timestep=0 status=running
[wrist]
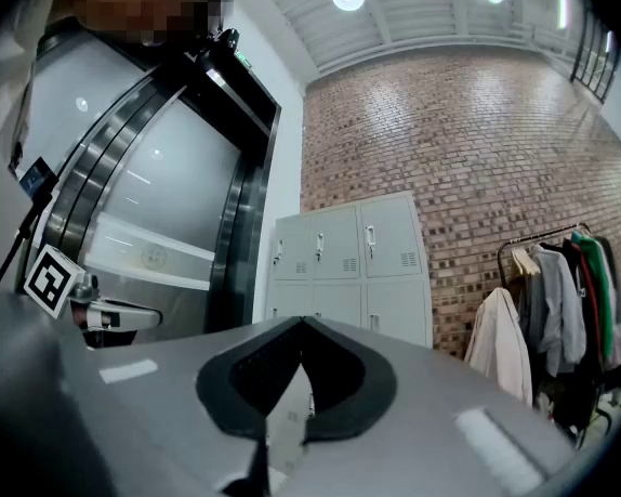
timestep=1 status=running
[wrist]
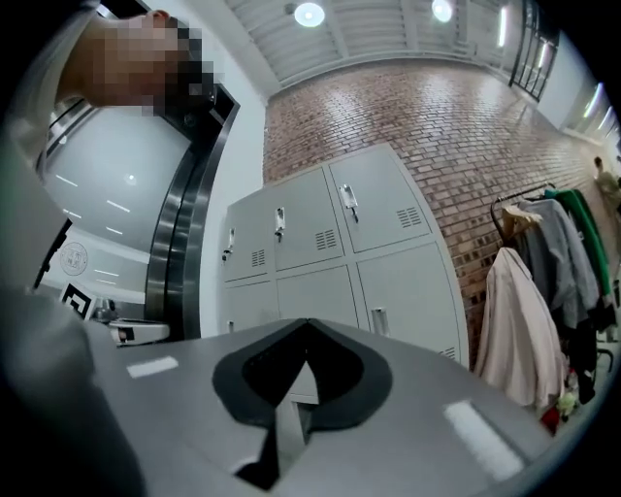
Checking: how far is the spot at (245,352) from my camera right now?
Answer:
about 55 millimetres
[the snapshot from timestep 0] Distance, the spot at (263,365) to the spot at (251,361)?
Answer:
about 11 millimetres
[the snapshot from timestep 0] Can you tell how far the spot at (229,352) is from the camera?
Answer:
about 59 millimetres
